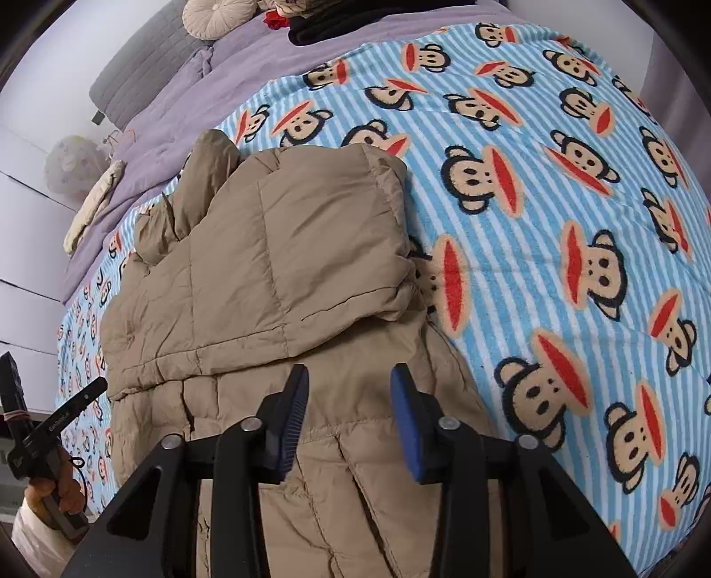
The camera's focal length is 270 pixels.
Relative to the camera, is the spot at [428, 431] farther off than the jacket at [266, 266]? Return a boolean. False
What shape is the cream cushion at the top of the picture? Round, with a tufted centre
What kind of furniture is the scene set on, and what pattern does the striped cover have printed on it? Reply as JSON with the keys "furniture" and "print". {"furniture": "bed", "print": "cartoon monkey faces"}
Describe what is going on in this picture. A tan padded garment lies partly folded in front of two dark gripper fingers, on a blue and white striped cover with a cartoon print. At the lower left, a hand holds another black device. Behind are purple bedding, a grey headboard or cushion, and a few soft items.
From where this photo was taken, how far away is the spot at [266, 298]? Roughly 19.0cm.
